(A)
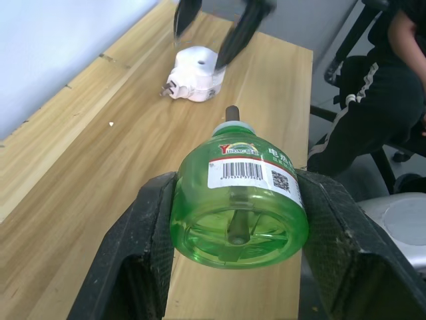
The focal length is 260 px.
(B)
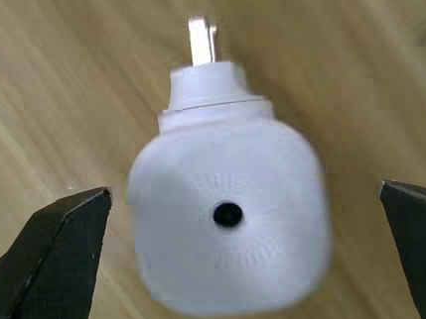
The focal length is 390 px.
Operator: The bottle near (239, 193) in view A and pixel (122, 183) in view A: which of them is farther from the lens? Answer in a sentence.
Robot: It's pixel (122, 183) in view A.
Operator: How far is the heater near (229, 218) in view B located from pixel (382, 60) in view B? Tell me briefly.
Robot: roughly 7.8 cm
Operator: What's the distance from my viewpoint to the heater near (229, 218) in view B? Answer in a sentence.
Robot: It's about 9.5 cm away.
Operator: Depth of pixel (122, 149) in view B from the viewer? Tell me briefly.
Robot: Looks like 13.1 cm.
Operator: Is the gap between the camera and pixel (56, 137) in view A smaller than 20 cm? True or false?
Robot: false
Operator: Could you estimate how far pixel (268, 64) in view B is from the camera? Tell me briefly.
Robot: Around 12.9 cm.
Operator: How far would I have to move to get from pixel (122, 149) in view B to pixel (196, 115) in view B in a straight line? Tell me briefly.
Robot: ~4.1 cm
